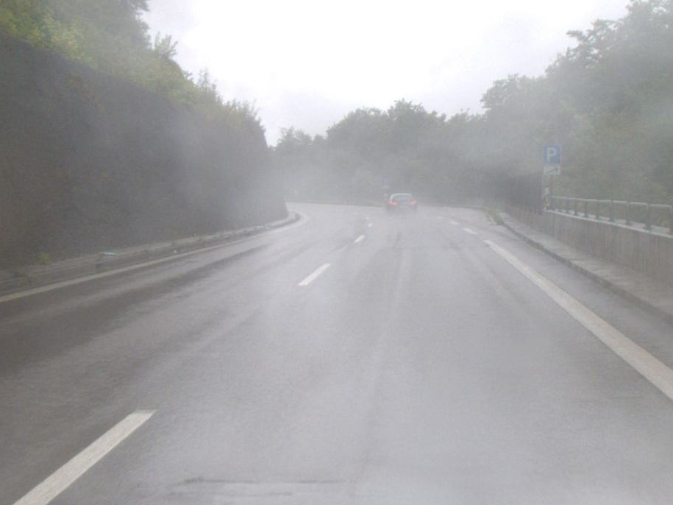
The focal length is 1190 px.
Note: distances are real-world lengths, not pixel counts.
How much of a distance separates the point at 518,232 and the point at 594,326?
3807 millimetres

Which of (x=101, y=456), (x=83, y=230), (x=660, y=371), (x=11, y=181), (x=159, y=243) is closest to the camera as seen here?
(x=101, y=456)

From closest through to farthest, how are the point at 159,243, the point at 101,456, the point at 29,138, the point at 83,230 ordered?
the point at 101,456
the point at 29,138
the point at 83,230
the point at 159,243

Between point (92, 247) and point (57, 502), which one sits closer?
point (57, 502)

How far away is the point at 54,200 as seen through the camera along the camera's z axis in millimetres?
25786

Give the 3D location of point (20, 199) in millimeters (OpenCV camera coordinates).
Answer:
(-6086, -1005, 23629)

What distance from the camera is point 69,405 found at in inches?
348

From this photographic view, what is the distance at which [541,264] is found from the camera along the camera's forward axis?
3826 cm

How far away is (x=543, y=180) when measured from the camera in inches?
1503

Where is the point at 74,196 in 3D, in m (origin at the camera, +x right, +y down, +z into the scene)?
(-5.91, -1.24, 27.61)

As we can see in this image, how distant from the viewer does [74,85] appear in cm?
3068

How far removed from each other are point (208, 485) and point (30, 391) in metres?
3.37

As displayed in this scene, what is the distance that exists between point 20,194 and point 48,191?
1858 millimetres

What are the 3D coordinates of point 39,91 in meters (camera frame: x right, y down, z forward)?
(-6.70, -3.50, 27.53)

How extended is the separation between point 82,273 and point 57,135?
520cm

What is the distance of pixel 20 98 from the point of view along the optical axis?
25.8 m

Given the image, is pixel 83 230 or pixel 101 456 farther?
pixel 83 230

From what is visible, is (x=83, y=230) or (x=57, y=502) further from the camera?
(x=83, y=230)

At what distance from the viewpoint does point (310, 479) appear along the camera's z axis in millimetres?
6680

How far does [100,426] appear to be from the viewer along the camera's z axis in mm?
8068

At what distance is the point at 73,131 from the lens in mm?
29155

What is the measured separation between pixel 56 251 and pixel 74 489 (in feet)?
63.3

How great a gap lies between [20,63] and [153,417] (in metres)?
19.5
